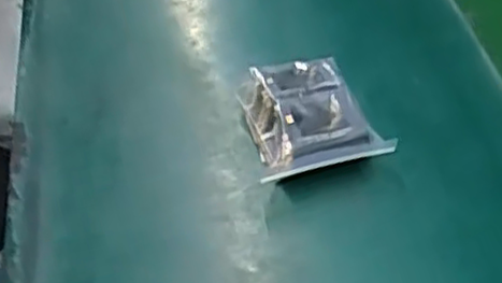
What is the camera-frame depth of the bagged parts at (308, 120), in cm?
53.1
